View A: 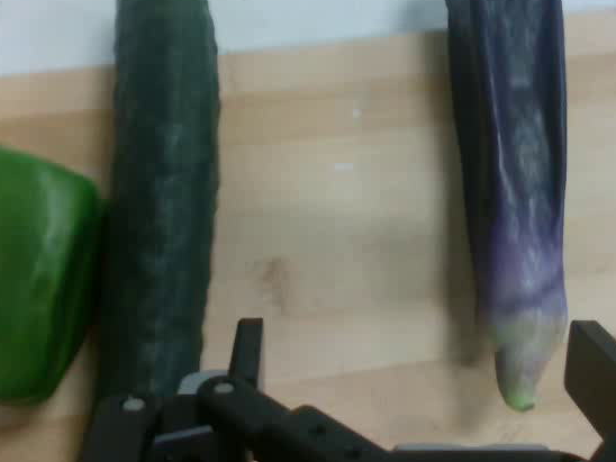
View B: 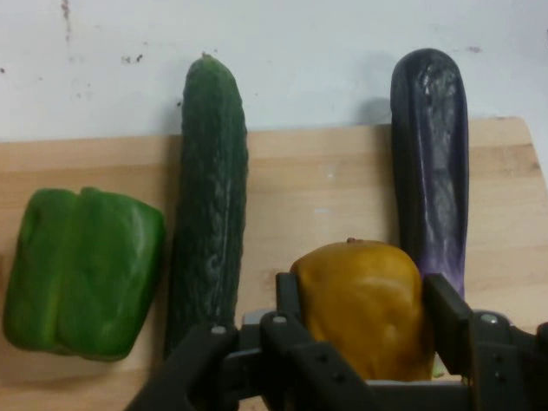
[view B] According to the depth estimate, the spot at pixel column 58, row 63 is fourteen inches from the camera.
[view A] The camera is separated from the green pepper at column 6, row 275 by eight inches.
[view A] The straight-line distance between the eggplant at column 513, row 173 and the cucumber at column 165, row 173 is five inches.
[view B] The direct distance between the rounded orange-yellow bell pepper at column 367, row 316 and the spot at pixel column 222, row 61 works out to ten inches.
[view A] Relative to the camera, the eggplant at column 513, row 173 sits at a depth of ten inches.
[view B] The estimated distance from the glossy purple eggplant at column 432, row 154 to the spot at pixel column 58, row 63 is ten inches.
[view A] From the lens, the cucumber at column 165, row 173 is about nine inches away.
